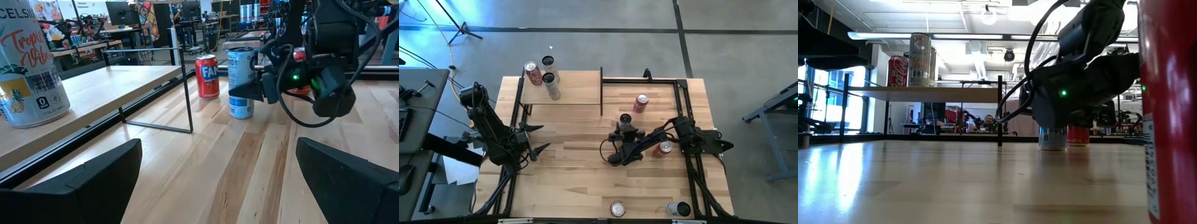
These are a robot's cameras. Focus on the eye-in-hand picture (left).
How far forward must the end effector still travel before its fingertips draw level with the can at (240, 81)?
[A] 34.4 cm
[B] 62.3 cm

A

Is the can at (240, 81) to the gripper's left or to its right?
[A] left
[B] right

B

